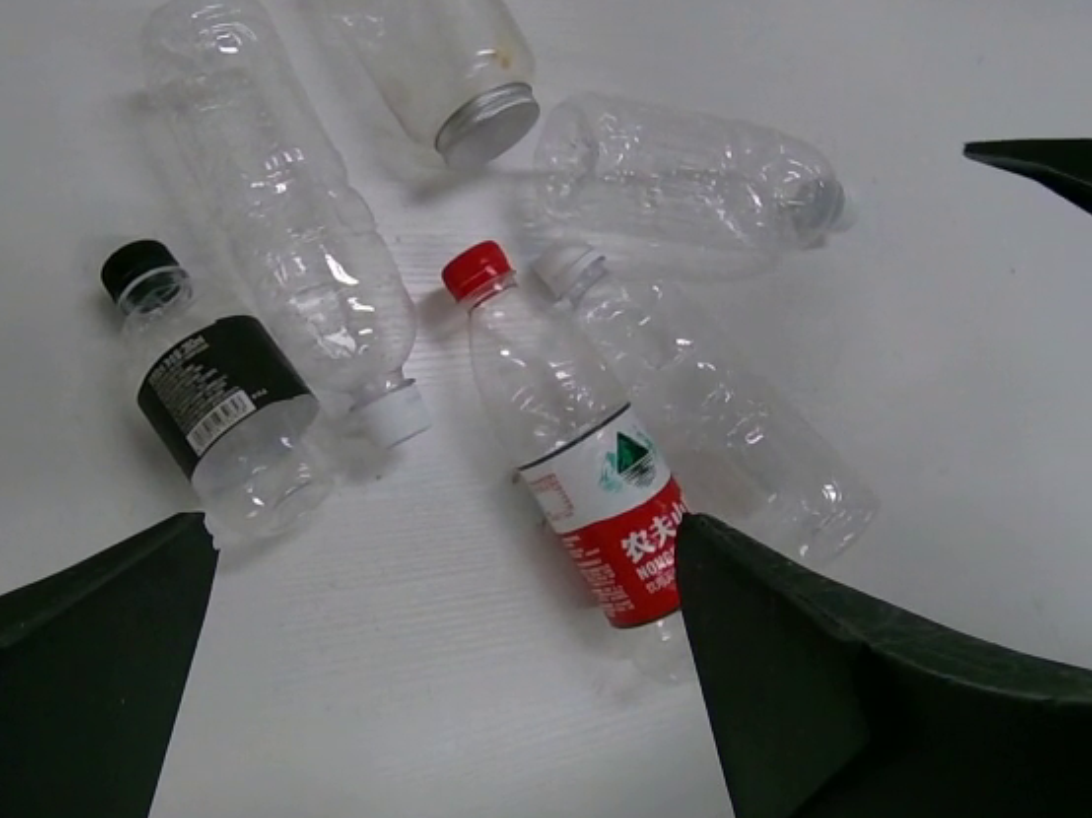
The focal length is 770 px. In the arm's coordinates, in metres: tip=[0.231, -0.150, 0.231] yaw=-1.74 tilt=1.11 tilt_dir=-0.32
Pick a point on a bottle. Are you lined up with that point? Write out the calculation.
Bottle: at (288, 215)
Where the gripper would land if lowered vertically: (316, 571)
Offset right in the image ~ -0.022 m
Offset up in the image ~ 0.152 m
Image right, in the arm's axes = (cos(yaw), sin(yaw)) = (cos(-1.74), sin(-1.74)) = (-0.168, -0.986)
Image up, in the arm's axes = (-sin(yaw), cos(yaw)) = (0.986, -0.168)
Move = offset right * image right + offset up * image up = -0.022 * (-0.168, -0.986) + 0.152 * (0.986, -0.168) = (0.154, -0.004) m
Goal = tip + move = (0.231, -0.150) + (0.154, -0.004) = (0.385, -0.154) m
Length of the move = sqrt(0.154**2 + (-0.004)**2) = 0.154 m
Lined up (within 0.02 m)? 0.154 >= 0.02, so no
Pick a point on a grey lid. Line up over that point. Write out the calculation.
Grey lid: at (493, 119)
Where the gripper would land if lowered vertically: (316, 571)
Offset right in the image ~ 0.069 m
Offset up in the image ~ 0.210 m
Image right, in the arm's axes = (cos(yaw), sin(yaw)) = (cos(-1.74), sin(-1.74)) = (-0.168, -0.986)
Image up, in the arm's axes = (-sin(yaw), cos(yaw)) = (0.986, -0.168)
Move = offset right * image right + offset up * image up = 0.069 * (-0.168, -0.986) + 0.210 * (0.986, -0.168) = (0.195, -0.103) m
Goal = tip + move = (0.231, -0.150) + (0.195, -0.103) = (0.426, -0.253) m
Length of the move = sqrt(0.195**2 + (-0.103)**2) = 0.221 m
Lined up to begin with (within 0.02 m)? 0.221 >= 0.02, so no
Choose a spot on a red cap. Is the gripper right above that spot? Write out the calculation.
Red cap: at (479, 267)
Where the gripper would land if lowered vertically: (316, 571)
Offset right in the image ~ 0.066 m
Offset up in the image ~ 0.139 m
Image right, in the arm's axes = (cos(yaw), sin(yaw)) = (cos(-1.74), sin(-1.74)) = (-0.168, -0.986)
Image up, in the arm's axes = (-sin(yaw), cos(yaw)) = (0.986, -0.168)
Move = offset right * image right + offset up * image up = 0.066 * (-0.168, -0.986) + 0.139 * (0.986, -0.168) = (0.126, -0.088) m
Goal = tip + move = (0.231, -0.150) + (0.126, -0.088) = (0.357, -0.238) m
Length of the move = sqrt(0.126**2 + (-0.088)**2) = 0.154 m
Lined up (within 0.02 m)? 0.154 >= 0.02, so no
